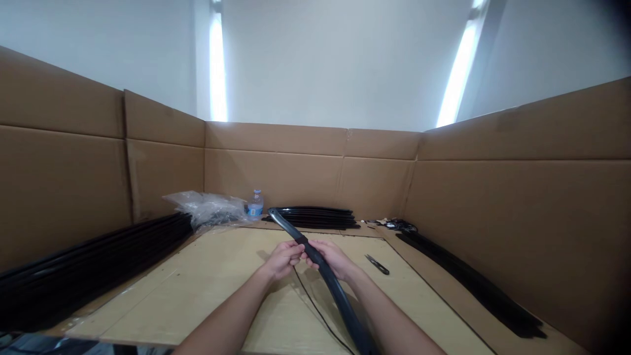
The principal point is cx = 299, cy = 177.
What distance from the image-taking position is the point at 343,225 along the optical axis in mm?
744

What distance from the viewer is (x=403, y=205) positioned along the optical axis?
32.47 inches

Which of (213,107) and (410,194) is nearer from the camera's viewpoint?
(410,194)

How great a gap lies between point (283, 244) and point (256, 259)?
148mm

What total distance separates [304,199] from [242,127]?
0.578 meters

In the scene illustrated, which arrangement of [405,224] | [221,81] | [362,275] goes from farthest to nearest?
[221,81]
[405,224]
[362,275]

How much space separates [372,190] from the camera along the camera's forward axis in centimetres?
81.9

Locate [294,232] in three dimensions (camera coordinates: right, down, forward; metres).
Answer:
(-0.012, 0.192, 0.407)

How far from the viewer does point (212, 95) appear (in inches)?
36.07

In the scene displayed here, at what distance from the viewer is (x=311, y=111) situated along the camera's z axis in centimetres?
68.4

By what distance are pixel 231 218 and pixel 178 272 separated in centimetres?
28.9

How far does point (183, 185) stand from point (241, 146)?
36.1 cm

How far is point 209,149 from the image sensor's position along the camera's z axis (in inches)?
31.95

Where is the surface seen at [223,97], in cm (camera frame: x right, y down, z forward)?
(-45.4, -64.0, 93.8)

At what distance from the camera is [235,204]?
734 millimetres

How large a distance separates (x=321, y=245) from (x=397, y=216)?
0.668 metres

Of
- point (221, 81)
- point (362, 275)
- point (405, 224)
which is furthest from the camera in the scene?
point (221, 81)

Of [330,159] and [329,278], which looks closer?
[329,278]

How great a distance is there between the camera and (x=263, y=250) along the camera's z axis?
1.722ft

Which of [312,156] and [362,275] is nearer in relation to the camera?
[362,275]

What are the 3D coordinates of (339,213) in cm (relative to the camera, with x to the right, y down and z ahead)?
(20.6, 24.4, 78.6)

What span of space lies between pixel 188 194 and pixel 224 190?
18.4 centimetres

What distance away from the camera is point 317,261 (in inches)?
13.90
